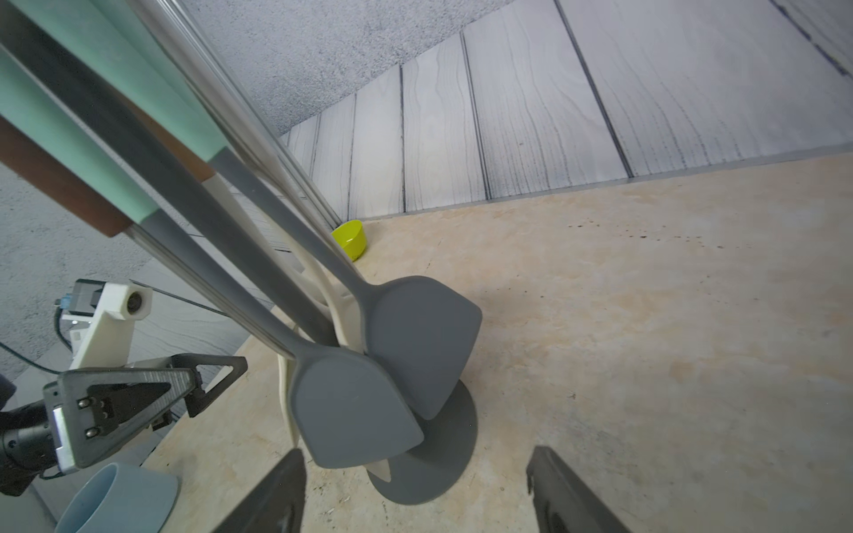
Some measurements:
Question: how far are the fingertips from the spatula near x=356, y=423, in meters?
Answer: 0.138 meters.

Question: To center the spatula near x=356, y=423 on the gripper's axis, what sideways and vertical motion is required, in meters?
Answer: 0.048 meters left; 0.094 meters down.

